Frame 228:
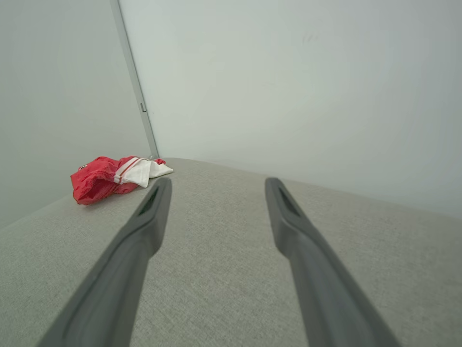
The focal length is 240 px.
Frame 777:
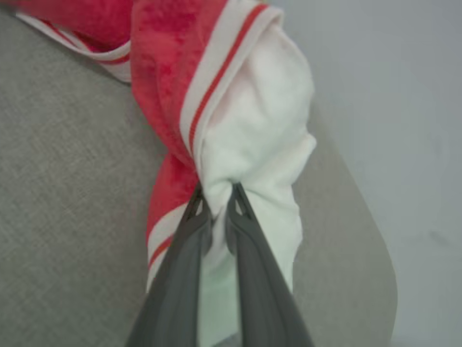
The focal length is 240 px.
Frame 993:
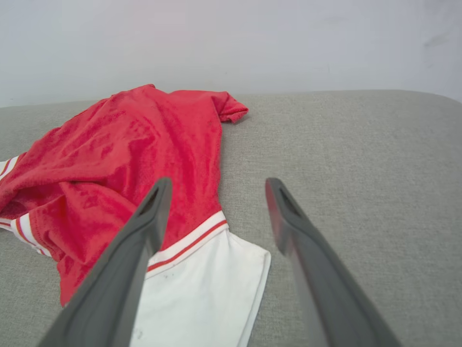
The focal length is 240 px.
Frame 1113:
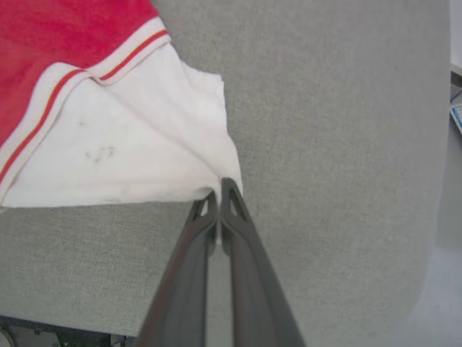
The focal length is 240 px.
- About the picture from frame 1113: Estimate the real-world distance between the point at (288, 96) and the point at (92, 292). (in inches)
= 8.4
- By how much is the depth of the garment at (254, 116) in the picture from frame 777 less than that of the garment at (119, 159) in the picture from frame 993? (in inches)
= 7.6
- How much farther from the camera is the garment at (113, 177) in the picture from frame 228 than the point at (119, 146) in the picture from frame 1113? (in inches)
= 11.1
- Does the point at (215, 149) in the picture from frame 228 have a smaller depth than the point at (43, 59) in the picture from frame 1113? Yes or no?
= no
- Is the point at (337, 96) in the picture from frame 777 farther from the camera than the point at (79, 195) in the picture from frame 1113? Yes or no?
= yes
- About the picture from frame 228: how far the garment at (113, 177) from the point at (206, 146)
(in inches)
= 16.8
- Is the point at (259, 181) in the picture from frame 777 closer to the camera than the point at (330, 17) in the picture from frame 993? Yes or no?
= yes
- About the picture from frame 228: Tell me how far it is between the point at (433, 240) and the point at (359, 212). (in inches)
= 3.4
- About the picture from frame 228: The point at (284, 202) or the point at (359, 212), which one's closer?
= point at (284, 202)
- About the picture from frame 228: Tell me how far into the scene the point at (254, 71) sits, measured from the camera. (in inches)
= 23.8
